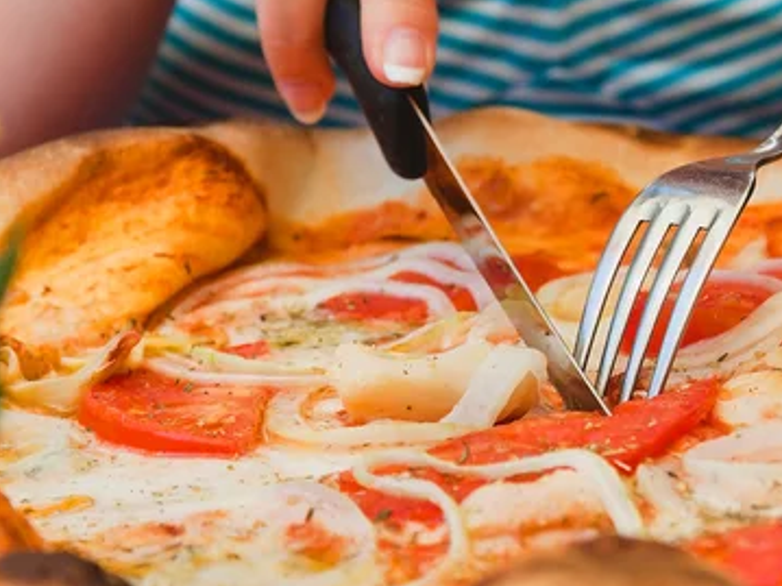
Input: What depth would a depth sensor at the camera report for the fork tine at (658, 299) (cm)? Just the number.
Output: 50.0
Input: What depth would a depth sensor at the camera report for the knife blade at (504, 273) (cm)? Just the number.
Output: 52.0
Input: What depth would a depth sensor at the camera report for the surface at (759, 502) (cm)? Just the number.
Output: 43.7
Input: What depth would a depth sensor at the camera report for the surface at (33, 192) (cm)? Just the number.
Output: 58.7
